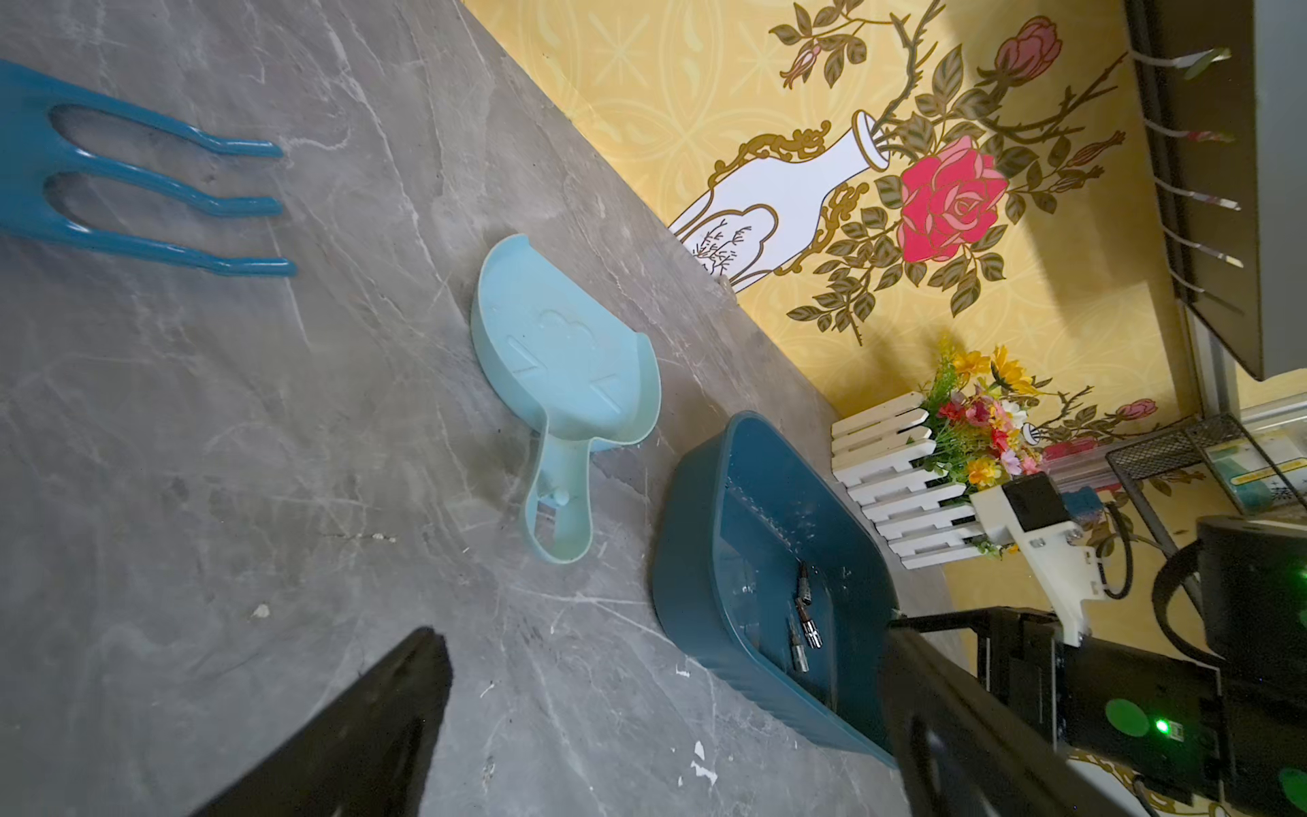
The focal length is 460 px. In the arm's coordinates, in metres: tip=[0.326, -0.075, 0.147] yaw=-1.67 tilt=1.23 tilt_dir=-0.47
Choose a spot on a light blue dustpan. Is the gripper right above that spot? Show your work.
Light blue dustpan: at (569, 367)
Going straight down, the gripper lands at: (396, 691)
Offset right in the picture ~ 0.057 m
Offset up in the picture ~ 0.182 m
Picture right, in the arm's axes = (cos(yaw), sin(yaw)) = (cos(-1.67), sin(-1.67)) = (-0.099, -0.995)
Picture up, in the arm's axes = (-sin(yaw), cos(yaw)) = (0.995, -0.099)
Move = offset right * picture right + offset up * picture up = 0.057 * (-0.099, -0.995) + 0.182 * (0.995, -0.099) = (0.175, -0.075) m
New position = tip + move = (0.326, -0.075) + (0.175, -0.075) = (0.501, -0.150) m
Length of the move = sqrt(0.175**2 + (-0.075)**2) = 0.190 m
Lined up (within 0.02 m)? 0.190 >= 0.02, so no
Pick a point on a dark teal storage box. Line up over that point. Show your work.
Dark teal storage box: at (755, 515)
Going straight down, the gripper lands at: (396, 691)
Offset right in the picture ~ 0.264 m
Offset up in the picture ~ 0.137 m
Picture right, in the arm's axes = (cos(yaw), sin(yaw)) = (cos(-1.67), sin(-1.67)) = (-0.099, -0.995)
Picture up, in the arm's axes = (-sin(yaw), cos(yaw)) = (0.995, -0.099)
Move = offset right * picture right + offset up * picture up = 0.264 * (-0.099, -0.995) + 0.137 * (0.995, -0.099) = (0.110, -0.276) m
New position = tip + move = (0.326, -0.075) + (0.110, -0.276) = (0.436, -0.351) m
Length of the move = sqrt(0.110**2 + (-0.276)**2) = 0.297 m
Lined up to begin with (within 0.02 m)? 0.297 >= 0.02, so no
